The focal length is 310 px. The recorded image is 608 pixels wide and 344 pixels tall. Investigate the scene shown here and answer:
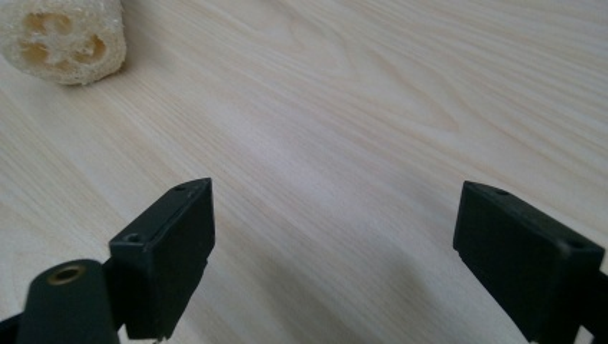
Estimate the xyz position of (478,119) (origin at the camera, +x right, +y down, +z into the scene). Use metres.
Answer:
(0.086, -0.026, 0.153)

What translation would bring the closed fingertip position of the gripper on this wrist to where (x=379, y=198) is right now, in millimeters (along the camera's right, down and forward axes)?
(24, 5, 21)

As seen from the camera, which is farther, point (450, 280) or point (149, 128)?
point (149, 128)

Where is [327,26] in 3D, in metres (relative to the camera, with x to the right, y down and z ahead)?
(0.015, -0.089, 0.189)

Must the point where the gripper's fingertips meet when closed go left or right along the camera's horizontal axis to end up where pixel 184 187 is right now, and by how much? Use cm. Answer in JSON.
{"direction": "left", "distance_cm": 4.2}

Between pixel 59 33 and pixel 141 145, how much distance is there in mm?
61

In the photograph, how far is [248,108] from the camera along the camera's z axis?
0.522 ft

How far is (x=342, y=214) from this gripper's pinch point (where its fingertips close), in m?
0.023

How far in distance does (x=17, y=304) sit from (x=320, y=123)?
0.133 m

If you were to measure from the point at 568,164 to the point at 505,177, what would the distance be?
0.031m

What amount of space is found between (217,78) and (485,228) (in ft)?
0.478

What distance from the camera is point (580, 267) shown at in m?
0.060

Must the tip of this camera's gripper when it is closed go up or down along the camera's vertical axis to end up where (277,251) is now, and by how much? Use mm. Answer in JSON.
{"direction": "down", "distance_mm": 25}

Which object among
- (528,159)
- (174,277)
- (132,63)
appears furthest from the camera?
(132,63)

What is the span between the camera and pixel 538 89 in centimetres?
16.2

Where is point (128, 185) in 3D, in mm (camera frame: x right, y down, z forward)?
(-79, 6, 139)

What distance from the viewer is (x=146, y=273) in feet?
0.201

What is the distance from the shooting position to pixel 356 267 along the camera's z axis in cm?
12.0

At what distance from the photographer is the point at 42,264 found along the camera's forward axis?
0.405 feet

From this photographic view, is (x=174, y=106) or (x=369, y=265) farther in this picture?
(x=174, y=106)

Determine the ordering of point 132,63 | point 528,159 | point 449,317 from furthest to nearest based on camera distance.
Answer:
1. point 132,63
2. point 528,159
3. point 449,317

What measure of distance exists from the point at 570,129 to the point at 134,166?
208 millimetres

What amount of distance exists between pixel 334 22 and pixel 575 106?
0.448 ft

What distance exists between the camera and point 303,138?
15.0 cm

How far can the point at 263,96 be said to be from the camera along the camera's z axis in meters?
0.163

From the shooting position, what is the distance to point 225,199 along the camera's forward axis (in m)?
0.135

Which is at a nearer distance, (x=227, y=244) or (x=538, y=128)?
(x=227, y=244)
